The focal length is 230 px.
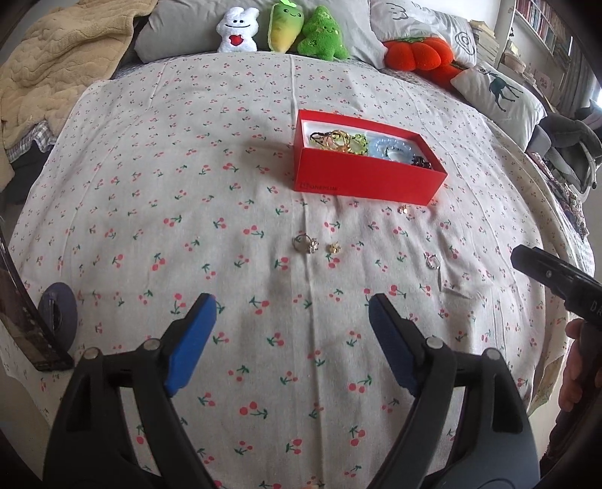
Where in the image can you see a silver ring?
[433, 262]

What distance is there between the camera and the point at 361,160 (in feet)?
0.695

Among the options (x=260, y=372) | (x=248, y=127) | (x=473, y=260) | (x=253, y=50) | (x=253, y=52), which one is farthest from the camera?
(x=253, y=50)

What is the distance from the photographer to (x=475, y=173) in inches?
13.17

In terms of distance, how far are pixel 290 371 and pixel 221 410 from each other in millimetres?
57

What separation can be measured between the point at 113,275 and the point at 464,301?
0.336m

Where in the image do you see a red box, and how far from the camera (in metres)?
[361,179], 0.233 metres

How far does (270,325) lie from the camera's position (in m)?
0.161

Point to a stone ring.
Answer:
[306,243]

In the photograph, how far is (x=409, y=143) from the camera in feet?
0.901

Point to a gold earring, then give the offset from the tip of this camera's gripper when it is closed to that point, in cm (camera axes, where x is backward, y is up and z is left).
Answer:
(405, 209), offset (-12.1, 6.7, -13.6)

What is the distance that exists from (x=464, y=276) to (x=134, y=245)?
13.39 inches

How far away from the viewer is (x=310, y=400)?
0.131 metres

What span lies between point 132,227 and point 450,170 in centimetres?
47.1

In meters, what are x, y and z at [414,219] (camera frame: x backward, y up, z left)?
(-0.247, 0.020, -0.147)

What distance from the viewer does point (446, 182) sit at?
0.972ft

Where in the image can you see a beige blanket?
(49, 72)

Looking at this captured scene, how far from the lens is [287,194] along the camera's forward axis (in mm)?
240

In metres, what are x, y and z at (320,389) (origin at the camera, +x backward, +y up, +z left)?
(-0.136, -0.107, -0.020)

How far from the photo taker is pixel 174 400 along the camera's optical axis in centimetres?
11.7

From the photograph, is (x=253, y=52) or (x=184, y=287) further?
(x=253, y=52)

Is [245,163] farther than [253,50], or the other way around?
[253,50]
